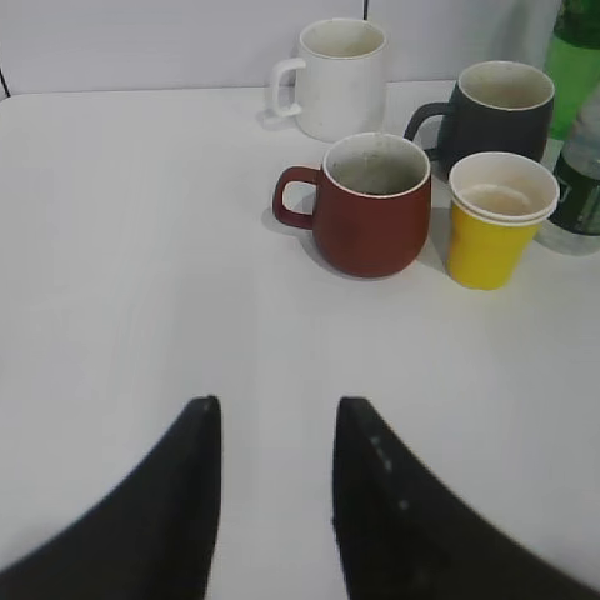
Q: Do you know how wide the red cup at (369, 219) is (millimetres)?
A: ~123 mm.
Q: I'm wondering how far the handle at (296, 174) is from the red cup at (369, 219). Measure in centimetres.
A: ~7.4 cm.
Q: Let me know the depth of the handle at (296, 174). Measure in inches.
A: ~18.4 in.
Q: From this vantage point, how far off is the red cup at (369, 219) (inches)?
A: ~16.8 in.
